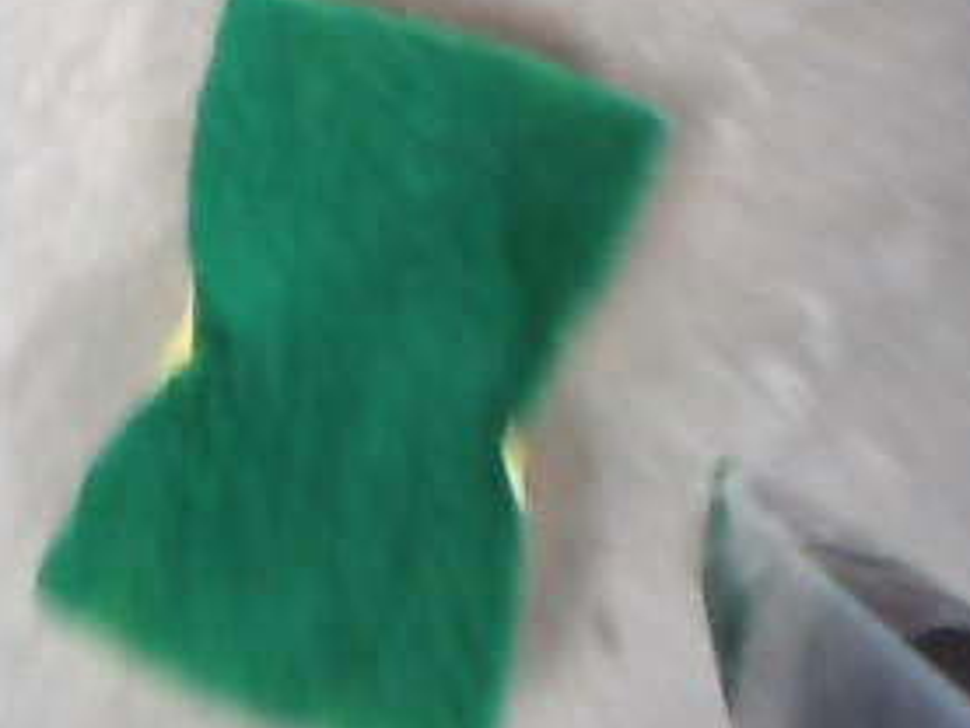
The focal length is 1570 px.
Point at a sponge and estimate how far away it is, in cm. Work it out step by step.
Location: (414, 194)
Opposite edges: (252, 710), (445, 34)
Size in pixels = √((445 − 252)² + (710 − 34)²) = 703 px
Real size ≈ 9.6 cm
Distance = focal length × real size ÷ size in pixels = 1570 × 9.6 ÷ 703 = 21.4 cm
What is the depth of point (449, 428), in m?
0.219
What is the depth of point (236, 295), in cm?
22.0
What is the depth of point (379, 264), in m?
0.221
